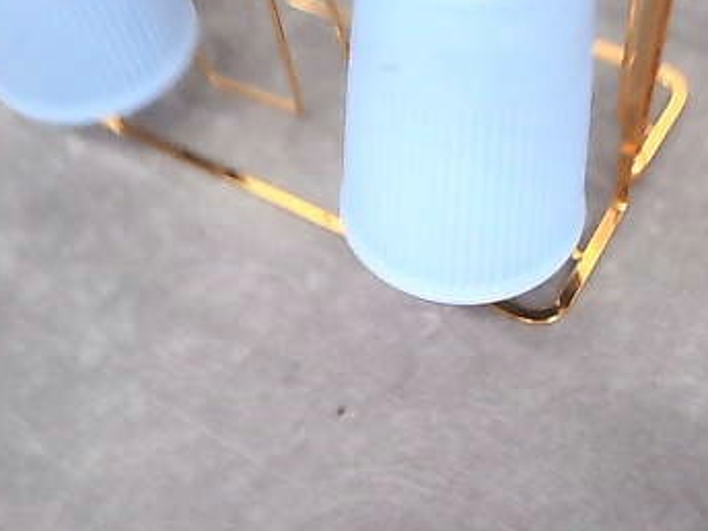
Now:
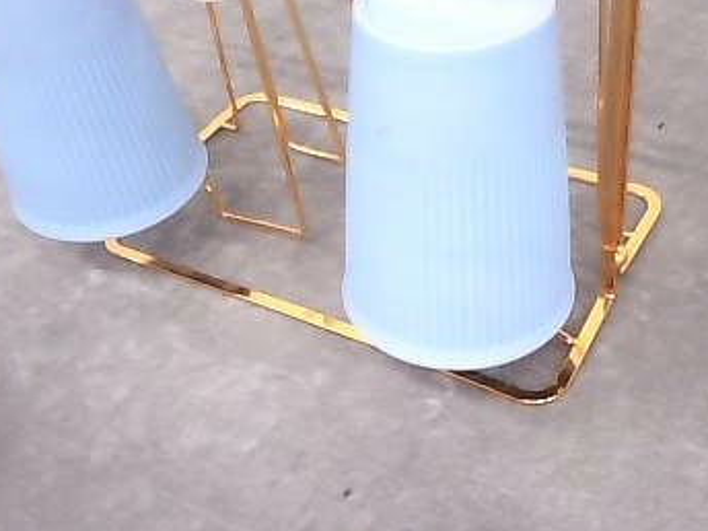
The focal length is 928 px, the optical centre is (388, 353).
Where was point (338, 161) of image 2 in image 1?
[334, 22]
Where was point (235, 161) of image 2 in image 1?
[222, 12]
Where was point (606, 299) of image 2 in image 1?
[617, 211]
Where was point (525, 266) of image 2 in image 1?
[537, 207]
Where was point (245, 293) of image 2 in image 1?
[238, 177]
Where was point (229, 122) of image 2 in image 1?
out of view
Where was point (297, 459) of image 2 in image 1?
[291, 371]
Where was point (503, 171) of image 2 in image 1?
[521, 119]
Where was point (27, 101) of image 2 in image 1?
out of view
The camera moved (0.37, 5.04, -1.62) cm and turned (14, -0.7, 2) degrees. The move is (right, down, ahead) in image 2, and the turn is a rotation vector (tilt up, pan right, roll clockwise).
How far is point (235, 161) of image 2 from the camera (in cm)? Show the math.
Same point in image 1: (222, 12)
Lens distortion: small
Corrected for the turn = (222, 12) rotated by (-14, 0.7, -2) degrees = (235, 258)
Parallax in y = 258 - 161 = 97 px
Pixels from centre = 258 - 353 = -95 px
Depth = (focal length · move down - pixels from centre · move ahead) / parallax = (928 · 5.04 - (-95) · (-1.62)) / 97 = (4677.12 - 153.9) / 97 = 4523.22 / 97 = 46.6 cm
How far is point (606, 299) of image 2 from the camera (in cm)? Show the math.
Same point in image 1: (617, 211)
Lens distortion: small
Corrected for the turn = (617, 211) rotated by (-14, 0.7, -2) degrees = (626, 431)
Parallax in y = 431 - 299 = 132 px
Pixels from centre = 431 - 353 = 78 px
Depth = (focal length · move down - pixels from centre · move ahead) / parallax = (928 · 5.04 - 78 · (-1.62)) / 132 = (4677.12 - (-126.36)) / 132 = 4803.48 / 132 = 36.4 cm
